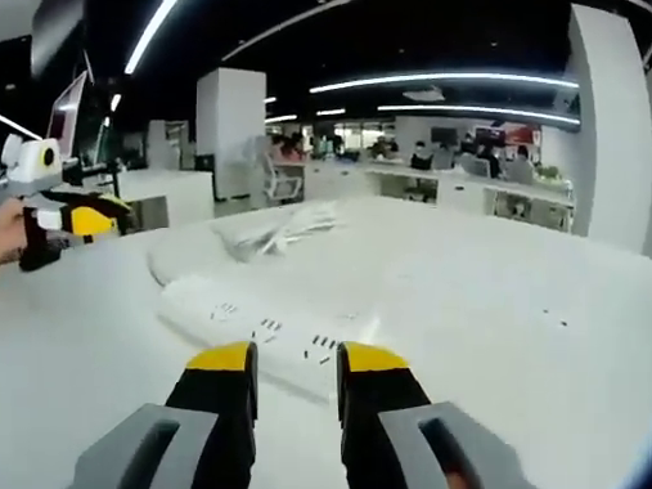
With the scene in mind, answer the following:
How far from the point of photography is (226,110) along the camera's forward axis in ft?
12.831

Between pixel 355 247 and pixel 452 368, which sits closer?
pixel 452 368

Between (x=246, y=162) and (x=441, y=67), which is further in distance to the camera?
(x=246, y=162)

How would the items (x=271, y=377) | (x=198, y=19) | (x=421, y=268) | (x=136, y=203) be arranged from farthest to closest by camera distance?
(x=198, y=19), (x=136, y=203), (x=421, y=268), (x=271, y=377)

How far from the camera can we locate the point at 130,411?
0.128 meters

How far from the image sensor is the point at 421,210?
2.803 ft

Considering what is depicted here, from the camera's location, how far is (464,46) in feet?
8.077

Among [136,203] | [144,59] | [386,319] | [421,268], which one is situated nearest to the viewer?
[386,319]

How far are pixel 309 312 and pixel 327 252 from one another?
182mm

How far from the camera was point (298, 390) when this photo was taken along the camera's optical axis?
0.178m

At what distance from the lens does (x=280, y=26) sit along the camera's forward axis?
2601 millimetres

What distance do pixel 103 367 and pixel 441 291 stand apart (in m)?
0.382

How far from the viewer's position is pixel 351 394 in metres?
0.076

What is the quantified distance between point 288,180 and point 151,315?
305.2 centimetres

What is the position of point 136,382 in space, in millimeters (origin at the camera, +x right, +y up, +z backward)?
(-143, -112, -155)

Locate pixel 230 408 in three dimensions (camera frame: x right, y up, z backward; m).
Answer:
(-0.027, -0.049, -0.067)

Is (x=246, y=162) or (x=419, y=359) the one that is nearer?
(x=419, y=359)

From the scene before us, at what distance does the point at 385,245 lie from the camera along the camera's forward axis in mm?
505

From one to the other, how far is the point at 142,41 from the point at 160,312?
4.038 m

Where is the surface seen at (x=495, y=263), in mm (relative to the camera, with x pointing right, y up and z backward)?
(315, -38, -434)

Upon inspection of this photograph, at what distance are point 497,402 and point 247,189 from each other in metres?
4.470

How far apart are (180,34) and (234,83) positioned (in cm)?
146.9

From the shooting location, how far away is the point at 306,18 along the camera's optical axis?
2.467 metres
